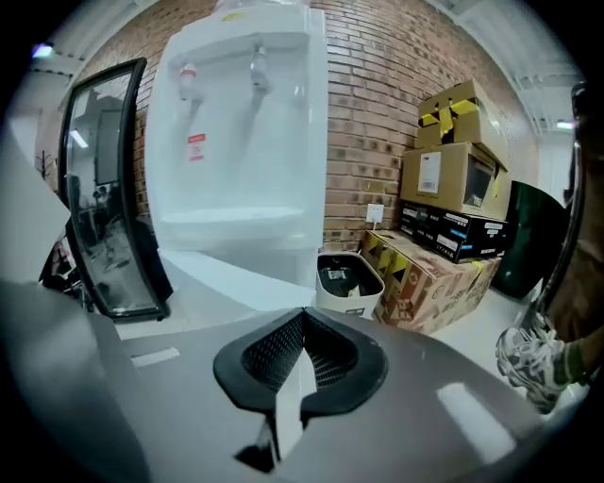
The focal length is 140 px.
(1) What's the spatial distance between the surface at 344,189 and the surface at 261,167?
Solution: It's about 45.8 cm.
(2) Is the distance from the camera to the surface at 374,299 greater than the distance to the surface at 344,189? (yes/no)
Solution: No.
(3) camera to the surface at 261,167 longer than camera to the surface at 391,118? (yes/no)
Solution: No.
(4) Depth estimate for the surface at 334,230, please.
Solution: 63.3 cm, roughly.
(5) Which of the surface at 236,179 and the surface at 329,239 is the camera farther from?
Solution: the surface at 329,239
